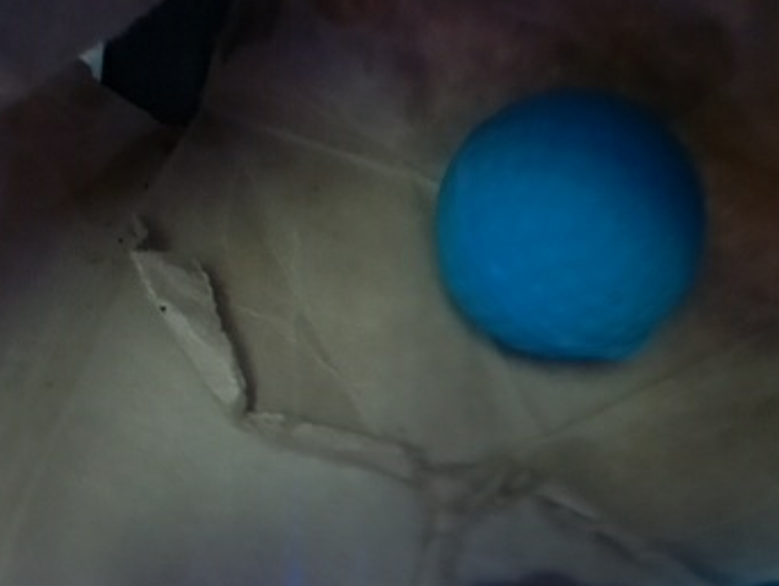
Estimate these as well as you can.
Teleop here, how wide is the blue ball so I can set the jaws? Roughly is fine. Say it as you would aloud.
Thirty-nine millimetres

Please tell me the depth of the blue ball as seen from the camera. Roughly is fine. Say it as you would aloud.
One hundred four millimetres

